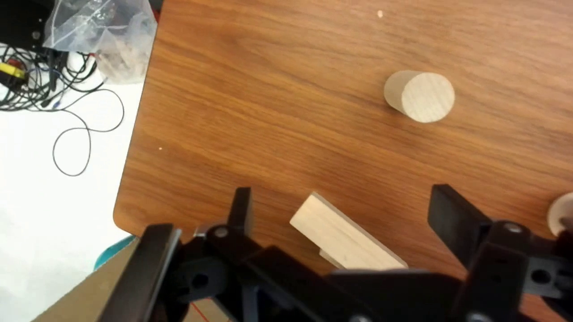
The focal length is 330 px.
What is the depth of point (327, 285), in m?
0.081
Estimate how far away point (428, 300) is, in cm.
8.6
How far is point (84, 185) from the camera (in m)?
1.196
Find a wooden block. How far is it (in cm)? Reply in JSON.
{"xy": [355, 249], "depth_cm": 24.3}
